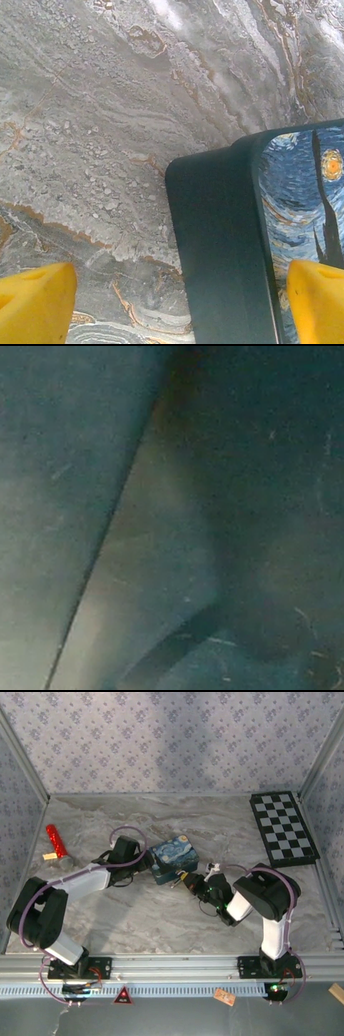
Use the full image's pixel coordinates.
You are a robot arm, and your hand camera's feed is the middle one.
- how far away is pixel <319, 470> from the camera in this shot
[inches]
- Approx. 2.7 in
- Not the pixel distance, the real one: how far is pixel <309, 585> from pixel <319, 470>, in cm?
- Approx. 1.7 cm
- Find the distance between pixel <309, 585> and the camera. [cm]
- Approx. 7.9 cm
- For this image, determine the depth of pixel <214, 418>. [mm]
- Approx. 62 mm
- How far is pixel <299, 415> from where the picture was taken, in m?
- Approx. 0.064 m
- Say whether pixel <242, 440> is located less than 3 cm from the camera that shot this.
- No
